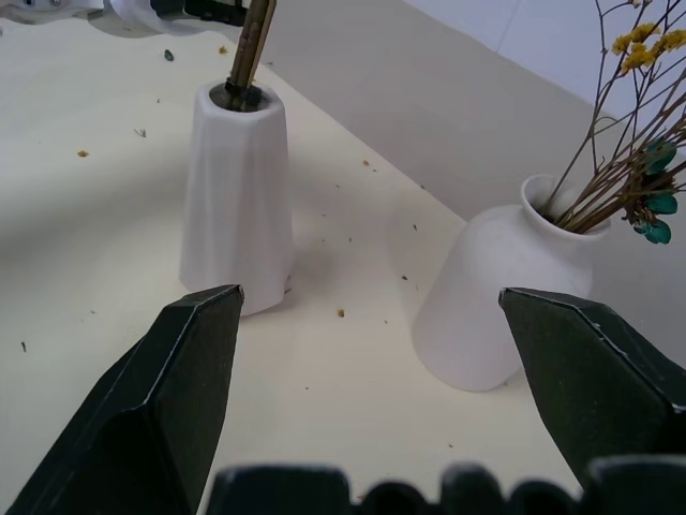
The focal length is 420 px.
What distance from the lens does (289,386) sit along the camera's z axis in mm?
271

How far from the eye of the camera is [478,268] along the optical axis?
0.785 ft

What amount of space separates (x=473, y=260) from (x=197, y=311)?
19.7 centimetres

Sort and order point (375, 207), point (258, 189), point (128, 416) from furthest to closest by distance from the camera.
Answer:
1. point (375, 207)
2. point (258, 189)
3. point (128, 416)

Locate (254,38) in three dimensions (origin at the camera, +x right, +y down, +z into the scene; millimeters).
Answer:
(-38, -98, 190)

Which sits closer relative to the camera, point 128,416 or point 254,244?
point 128,416

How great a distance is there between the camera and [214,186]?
22.3cm

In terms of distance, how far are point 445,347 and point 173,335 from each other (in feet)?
0.773

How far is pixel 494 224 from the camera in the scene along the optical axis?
0.239 meters

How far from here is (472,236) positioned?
0.816 feet

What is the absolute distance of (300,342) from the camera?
0.296 m

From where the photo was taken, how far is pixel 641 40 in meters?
0.174

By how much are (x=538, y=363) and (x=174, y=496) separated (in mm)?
72

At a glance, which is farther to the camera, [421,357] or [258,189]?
[421,357]

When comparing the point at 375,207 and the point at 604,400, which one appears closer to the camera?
the point at 604,400

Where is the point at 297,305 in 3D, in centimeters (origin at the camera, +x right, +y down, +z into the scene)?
(-3.0, 3.7, 31.6)

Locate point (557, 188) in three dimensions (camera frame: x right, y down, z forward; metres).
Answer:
(0.119, -0.037, 0.230)

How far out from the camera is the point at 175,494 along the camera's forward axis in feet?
0.207

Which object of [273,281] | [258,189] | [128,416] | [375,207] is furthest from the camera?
[375,207]

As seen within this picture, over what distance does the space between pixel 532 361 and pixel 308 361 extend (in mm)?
212

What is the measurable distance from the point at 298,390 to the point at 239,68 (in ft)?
0.623

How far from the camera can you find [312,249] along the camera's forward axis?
0.358 m

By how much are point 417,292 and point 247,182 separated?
186mm
